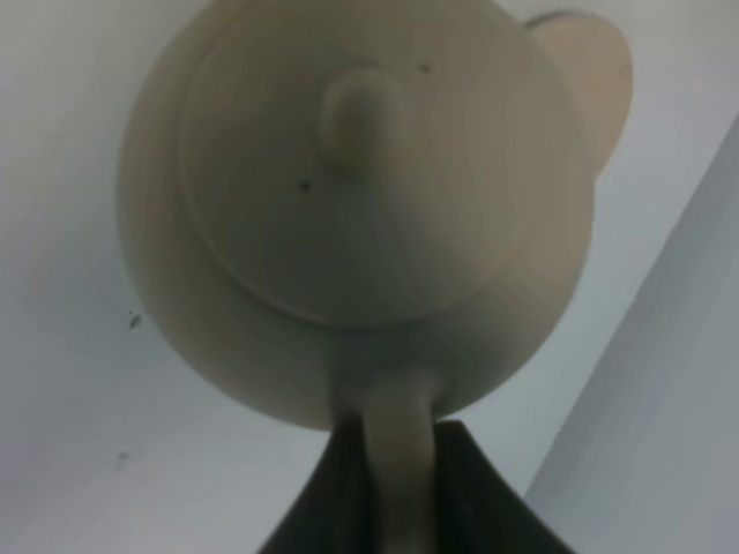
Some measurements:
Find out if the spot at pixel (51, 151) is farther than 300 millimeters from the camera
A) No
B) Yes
A) No
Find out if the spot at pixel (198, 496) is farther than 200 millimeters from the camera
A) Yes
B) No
A) Yes
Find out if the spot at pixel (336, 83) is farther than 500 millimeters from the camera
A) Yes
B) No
B) No
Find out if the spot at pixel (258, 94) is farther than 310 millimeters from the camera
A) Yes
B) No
B) No
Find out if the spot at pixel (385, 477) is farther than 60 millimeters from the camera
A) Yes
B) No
A) Yes
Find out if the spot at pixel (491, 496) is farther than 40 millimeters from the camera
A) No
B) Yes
B) Yes
